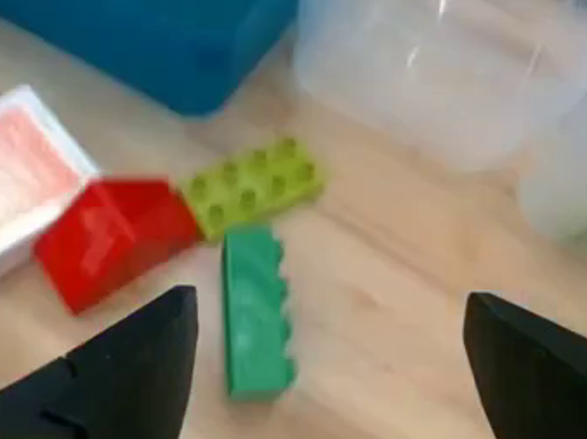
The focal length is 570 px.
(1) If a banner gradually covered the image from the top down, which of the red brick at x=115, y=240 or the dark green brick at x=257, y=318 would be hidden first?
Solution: the red brick
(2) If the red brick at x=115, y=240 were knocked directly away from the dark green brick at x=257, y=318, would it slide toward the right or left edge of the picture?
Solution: left
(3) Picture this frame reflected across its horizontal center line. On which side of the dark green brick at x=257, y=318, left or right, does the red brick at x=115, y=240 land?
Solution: left
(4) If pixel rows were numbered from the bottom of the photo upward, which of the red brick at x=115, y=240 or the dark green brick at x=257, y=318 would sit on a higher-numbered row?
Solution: the red brick
